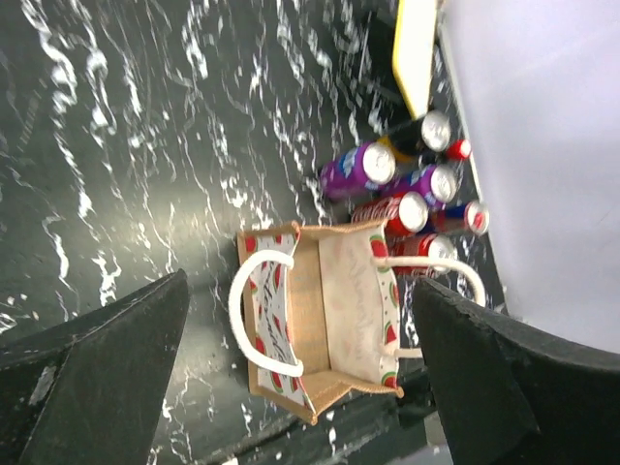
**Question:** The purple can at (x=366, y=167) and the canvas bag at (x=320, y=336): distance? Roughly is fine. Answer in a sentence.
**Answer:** The estimated distance from the canvas bag at (x=320, y=336) to the purple can at (x=366, y=167) is 10 inches.

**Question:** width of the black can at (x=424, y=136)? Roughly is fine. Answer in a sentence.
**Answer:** Edge to edge, the black can at (x=424, y=136) spans 2 inches.

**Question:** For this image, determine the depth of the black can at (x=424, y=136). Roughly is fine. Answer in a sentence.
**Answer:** The black can at (x=424, y=136) is at a depth of 21 inches.

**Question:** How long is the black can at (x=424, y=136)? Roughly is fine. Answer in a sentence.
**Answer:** The physical length of the black can at (x=424, y=136) comes to roughly 3 inches.

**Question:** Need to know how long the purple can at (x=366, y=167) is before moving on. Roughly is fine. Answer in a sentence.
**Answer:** The estimate for the length of the purple can at (x=366, y=167) is 5 inches.

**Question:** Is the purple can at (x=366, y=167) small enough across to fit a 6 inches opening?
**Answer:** Yep

